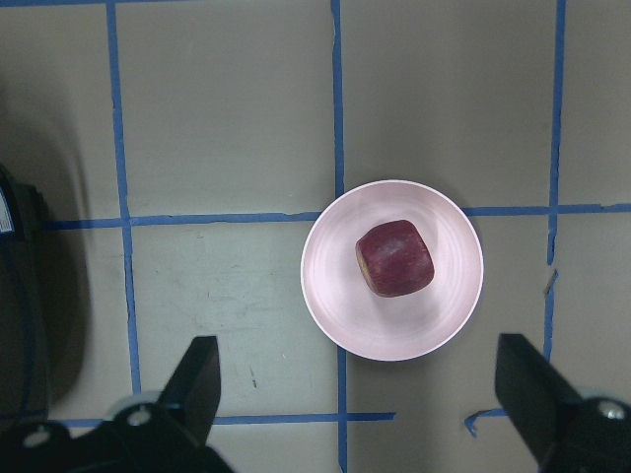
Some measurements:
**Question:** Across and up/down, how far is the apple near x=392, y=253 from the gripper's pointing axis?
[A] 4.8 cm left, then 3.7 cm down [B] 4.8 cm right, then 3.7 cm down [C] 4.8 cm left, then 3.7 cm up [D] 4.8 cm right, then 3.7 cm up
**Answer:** [B]

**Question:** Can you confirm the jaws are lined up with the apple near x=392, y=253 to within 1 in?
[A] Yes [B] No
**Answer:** [B]

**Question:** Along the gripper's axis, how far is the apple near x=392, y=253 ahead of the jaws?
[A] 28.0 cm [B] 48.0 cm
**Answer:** [A]

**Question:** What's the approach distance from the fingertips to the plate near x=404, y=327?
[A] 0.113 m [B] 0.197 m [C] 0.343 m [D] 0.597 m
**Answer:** [C]

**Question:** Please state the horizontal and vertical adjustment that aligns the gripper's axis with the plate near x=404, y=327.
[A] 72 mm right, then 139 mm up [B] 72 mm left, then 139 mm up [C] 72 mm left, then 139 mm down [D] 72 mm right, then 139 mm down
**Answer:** [D]

